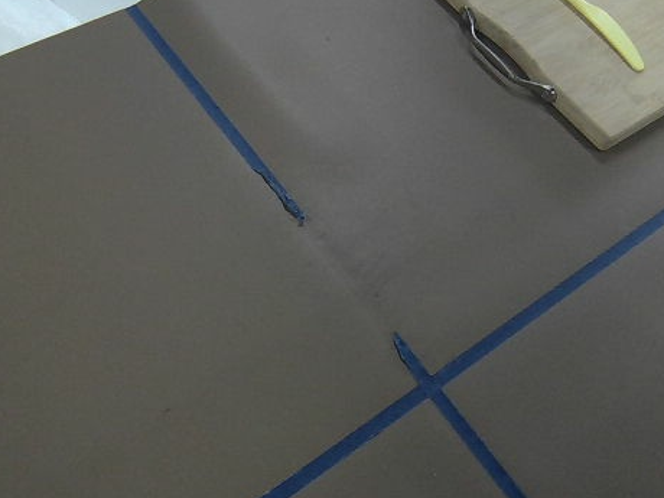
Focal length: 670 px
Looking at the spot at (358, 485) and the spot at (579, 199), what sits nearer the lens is the spot at (358, 485).
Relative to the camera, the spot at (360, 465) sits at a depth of 399 mm.
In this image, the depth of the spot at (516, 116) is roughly 545 mm.
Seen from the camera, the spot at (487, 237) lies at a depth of 486 mm.
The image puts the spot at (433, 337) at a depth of 443 mm.
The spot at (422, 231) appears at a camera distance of 483 mm.
